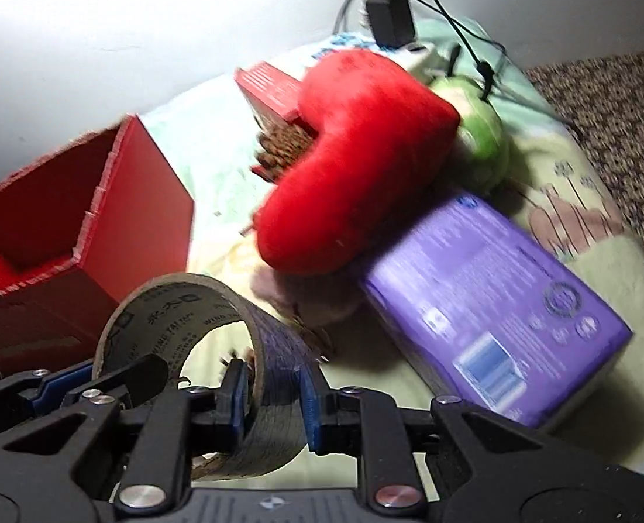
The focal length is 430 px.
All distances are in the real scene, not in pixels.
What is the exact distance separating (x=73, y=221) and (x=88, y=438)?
0.456 m

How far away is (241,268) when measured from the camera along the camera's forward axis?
1.227 ft

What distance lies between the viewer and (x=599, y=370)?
18.1 cm

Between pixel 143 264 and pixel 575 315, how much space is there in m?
0.300

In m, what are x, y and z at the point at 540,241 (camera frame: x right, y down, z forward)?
(0.169, -0.015, 0.305)

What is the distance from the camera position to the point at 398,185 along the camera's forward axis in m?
0.254

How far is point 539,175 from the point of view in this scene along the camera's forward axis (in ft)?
1.102

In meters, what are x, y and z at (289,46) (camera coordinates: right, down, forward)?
(-0.041, -0.316, 0.586)

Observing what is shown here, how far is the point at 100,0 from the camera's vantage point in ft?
1.588

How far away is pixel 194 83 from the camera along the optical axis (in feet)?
2.018

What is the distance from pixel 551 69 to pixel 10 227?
841 mm

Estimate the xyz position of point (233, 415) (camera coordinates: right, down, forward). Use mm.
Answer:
(-20, 35, 93)

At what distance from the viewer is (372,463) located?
67 mm

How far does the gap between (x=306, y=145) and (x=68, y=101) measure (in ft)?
1.644

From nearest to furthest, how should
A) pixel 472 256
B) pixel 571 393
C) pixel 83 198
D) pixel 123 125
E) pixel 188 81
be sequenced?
pixel 571 393 < pixel 472 256 < pixel 123 125 < pixel 83 198 < pixel 188 81

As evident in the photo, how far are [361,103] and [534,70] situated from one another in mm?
545

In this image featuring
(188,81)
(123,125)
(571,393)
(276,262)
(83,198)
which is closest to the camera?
(571,393)

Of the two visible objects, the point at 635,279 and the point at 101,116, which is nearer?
the point at 635,279

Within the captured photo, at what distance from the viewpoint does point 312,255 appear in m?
0.253

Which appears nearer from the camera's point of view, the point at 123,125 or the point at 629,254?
the point at 629,254

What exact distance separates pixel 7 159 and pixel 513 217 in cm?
83.8

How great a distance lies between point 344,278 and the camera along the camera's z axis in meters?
0.277

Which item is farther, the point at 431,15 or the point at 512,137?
the point at 431,15
